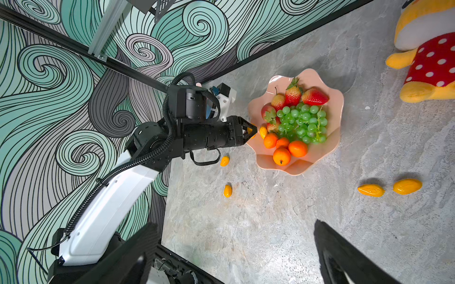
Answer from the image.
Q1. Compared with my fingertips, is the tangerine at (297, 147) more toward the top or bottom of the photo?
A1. top

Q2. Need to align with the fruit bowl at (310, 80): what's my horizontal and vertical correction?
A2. right: 0.189 metres and up: 0.034 metres

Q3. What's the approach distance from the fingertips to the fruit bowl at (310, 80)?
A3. around 0.343 metres

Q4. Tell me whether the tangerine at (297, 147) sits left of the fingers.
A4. no

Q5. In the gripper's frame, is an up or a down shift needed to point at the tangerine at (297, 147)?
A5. down

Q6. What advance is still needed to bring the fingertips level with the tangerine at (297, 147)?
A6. around 0.260 metres

